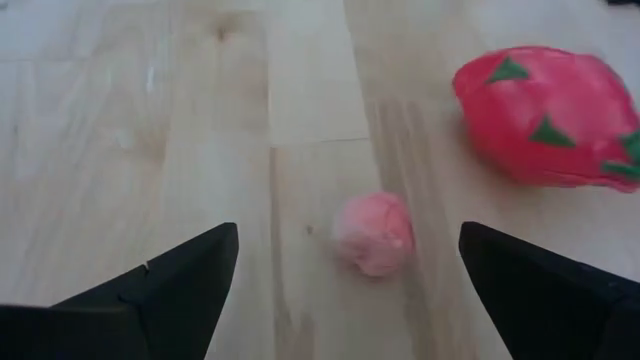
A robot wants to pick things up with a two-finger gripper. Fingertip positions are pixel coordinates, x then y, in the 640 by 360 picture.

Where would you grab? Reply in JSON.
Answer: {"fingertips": [[308, 216], [433, 270]]}

